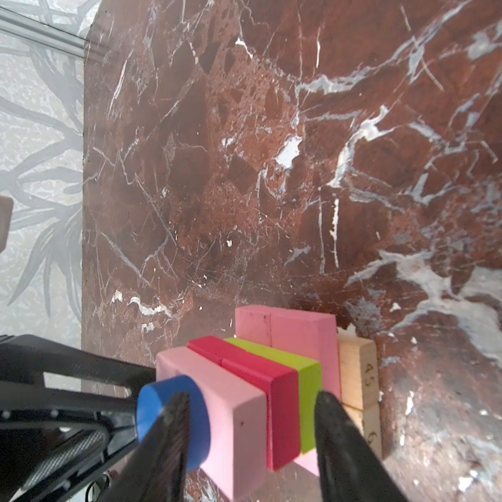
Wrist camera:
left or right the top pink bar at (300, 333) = right
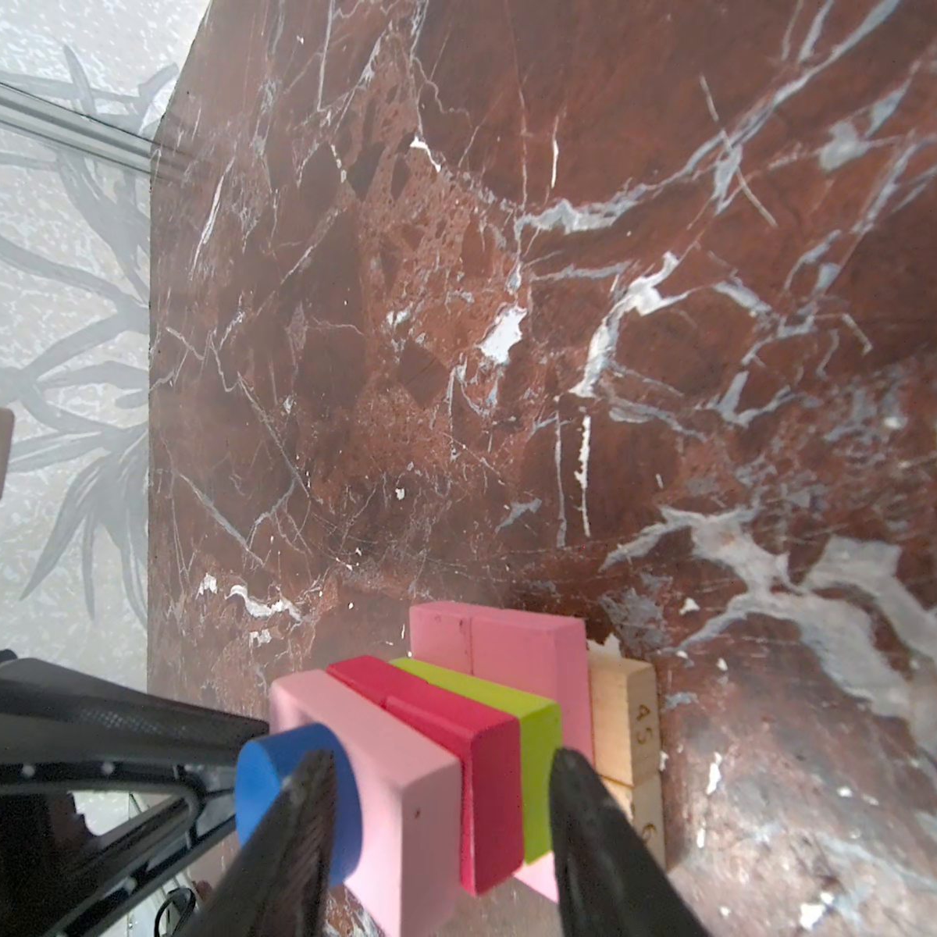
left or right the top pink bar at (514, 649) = right
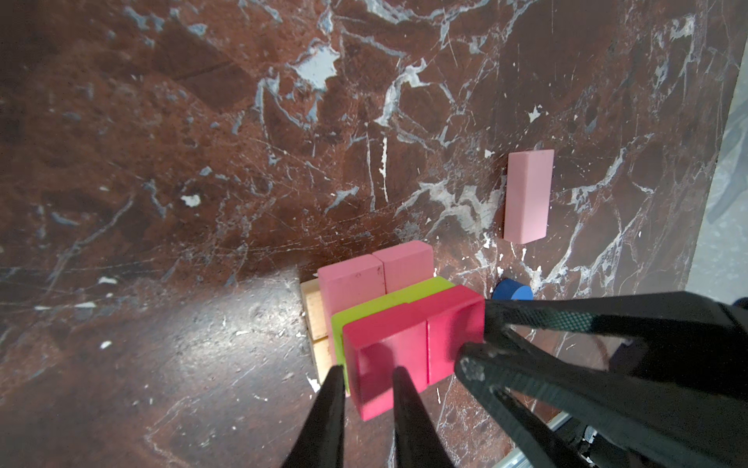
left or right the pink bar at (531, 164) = right
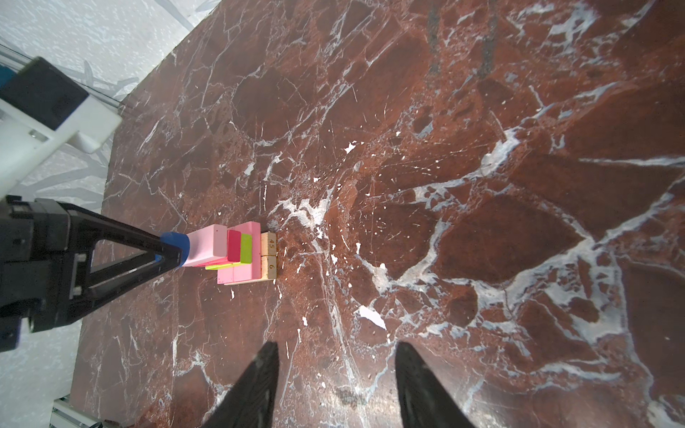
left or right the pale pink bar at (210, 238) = left
